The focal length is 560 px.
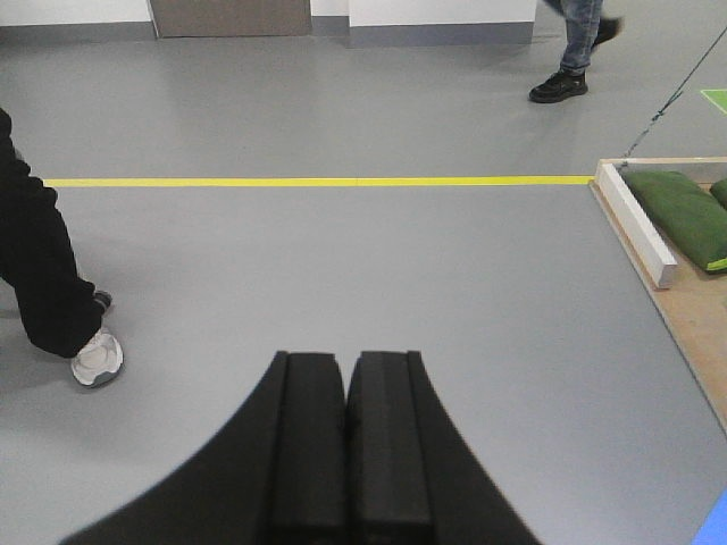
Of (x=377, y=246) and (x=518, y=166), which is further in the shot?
(x=518, y=166)

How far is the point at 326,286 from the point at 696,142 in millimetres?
1501

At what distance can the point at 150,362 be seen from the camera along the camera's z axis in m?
1.298

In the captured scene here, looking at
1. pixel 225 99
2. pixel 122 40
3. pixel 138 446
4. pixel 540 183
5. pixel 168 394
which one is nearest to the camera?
pixel 138 446

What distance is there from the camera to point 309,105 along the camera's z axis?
8.119 feet

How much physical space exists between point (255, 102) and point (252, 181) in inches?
28.11

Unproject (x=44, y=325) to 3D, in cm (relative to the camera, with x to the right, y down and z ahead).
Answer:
(-63.4, 16.4, 116.7)

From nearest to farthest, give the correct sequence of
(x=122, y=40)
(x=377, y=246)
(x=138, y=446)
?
(x=138, y=446)
(x=377, y=246)
(x=122, y=40)

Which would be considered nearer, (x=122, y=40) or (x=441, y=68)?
(x=441, y=68)

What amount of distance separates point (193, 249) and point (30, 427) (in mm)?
636

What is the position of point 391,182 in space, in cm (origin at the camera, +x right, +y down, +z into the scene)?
(13.8, -21.9, 190.3)

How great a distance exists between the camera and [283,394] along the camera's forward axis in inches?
4.20

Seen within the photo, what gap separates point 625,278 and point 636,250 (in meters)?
0.107

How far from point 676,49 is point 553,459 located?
8.263ft

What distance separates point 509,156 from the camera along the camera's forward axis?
2003 millimetres

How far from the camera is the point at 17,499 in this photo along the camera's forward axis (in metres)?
1.044

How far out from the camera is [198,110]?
2.482 m

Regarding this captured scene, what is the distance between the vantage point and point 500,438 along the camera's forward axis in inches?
42.91

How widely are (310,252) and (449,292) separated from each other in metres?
0.417

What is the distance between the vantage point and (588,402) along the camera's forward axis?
1147mm

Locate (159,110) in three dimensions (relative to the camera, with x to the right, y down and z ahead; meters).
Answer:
(-0.851, -0.606, 2.504)

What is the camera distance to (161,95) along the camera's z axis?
264.4 cm

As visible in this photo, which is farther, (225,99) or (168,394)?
(225,99)
